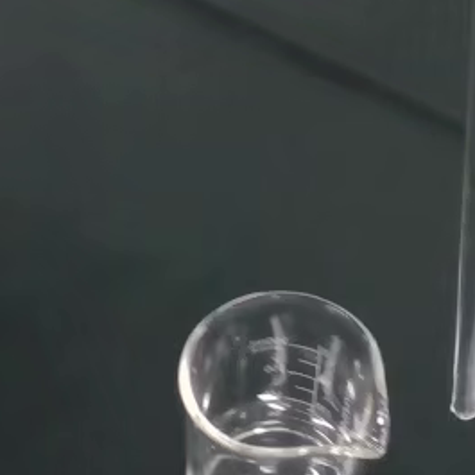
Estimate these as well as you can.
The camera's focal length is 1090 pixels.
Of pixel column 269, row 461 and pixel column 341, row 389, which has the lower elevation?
pixel column 341, row 389
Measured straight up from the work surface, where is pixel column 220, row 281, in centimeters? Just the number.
0.0
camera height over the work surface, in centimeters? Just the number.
39.7
